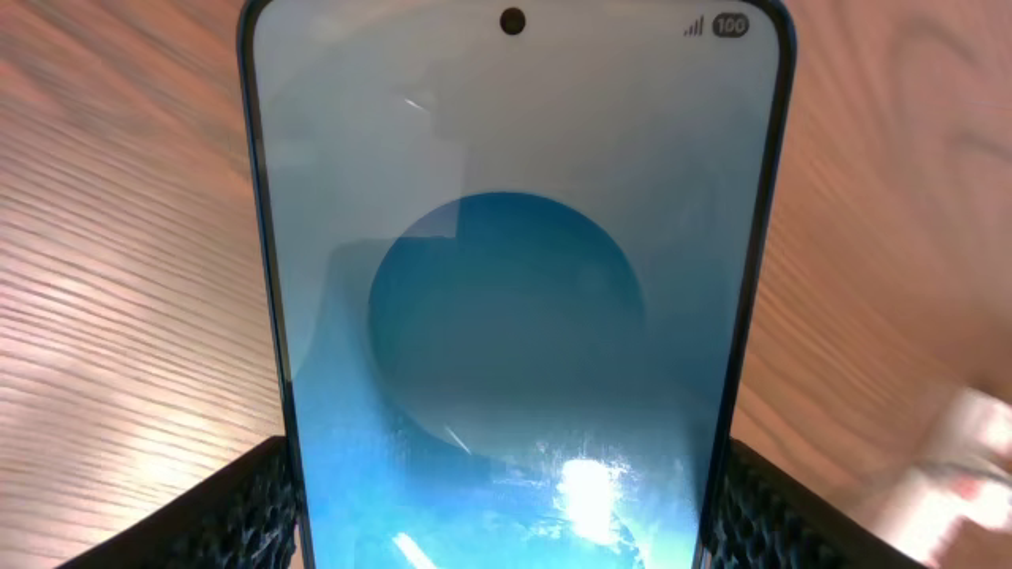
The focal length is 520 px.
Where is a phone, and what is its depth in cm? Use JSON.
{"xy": [514, 152], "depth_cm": 7.2}
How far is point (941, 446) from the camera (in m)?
0.467
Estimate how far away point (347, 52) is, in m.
0.069
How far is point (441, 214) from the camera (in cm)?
7.5
